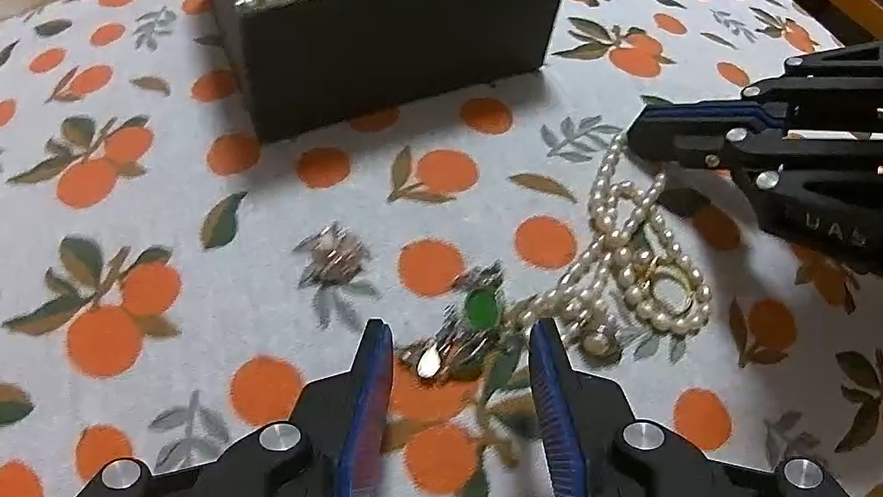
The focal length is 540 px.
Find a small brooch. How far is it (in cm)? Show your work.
Pixel: (337, 254)
Opposite edges: (307, 259), (366, 251)
Span in pixels = sqrt((366 - 307)^2 + (259 - 251)^2) = 60 px
True span ≈ 1.9 cm
Depth = focal length * true span / span in pixels = 540 * 1.9 / 60 = 17.1 cm
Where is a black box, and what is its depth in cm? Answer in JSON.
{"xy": [377, 44], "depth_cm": 17.9}
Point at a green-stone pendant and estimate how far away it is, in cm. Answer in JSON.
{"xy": [477, 315], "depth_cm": 15.7}
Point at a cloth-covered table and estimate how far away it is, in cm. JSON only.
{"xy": [27, 219], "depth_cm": 15.1}
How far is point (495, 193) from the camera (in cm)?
18.7
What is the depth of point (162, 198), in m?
0.167
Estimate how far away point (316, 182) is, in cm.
18.0
